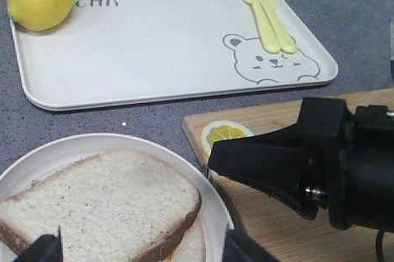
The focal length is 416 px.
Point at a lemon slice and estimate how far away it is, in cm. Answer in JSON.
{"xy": [224, 133], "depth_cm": 40.3}
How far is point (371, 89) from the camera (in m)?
0.517
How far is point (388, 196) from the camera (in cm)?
21.7
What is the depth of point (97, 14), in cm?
52.3
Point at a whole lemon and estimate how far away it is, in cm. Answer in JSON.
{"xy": [39, 0], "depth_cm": 44.5}
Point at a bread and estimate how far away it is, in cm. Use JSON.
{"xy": [98, 210], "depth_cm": 29.5}
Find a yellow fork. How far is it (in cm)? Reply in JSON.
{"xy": [264, 30], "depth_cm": 54.5}
